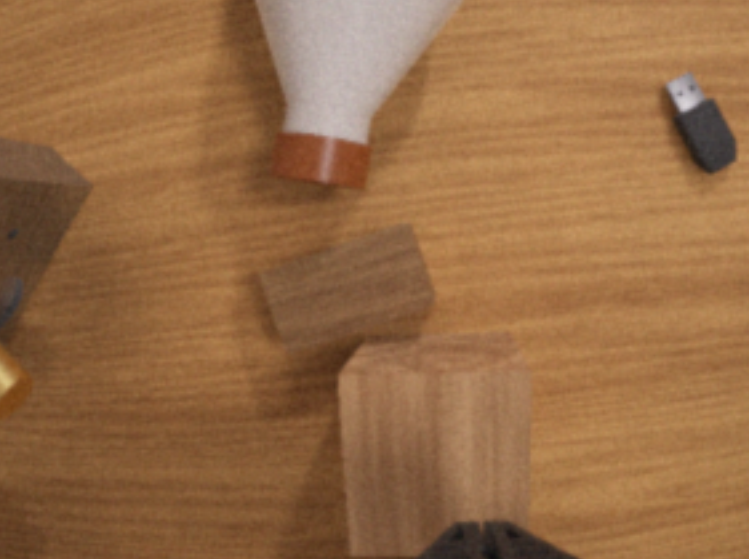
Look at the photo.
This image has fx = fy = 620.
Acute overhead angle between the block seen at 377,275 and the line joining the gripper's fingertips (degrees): 18 degrees
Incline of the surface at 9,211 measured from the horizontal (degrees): 90 degrees
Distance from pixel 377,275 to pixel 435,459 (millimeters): 63 mm
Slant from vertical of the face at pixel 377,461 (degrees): 90 degrees
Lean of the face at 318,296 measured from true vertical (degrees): 90 degrees
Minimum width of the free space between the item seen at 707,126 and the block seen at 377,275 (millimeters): 104 mm
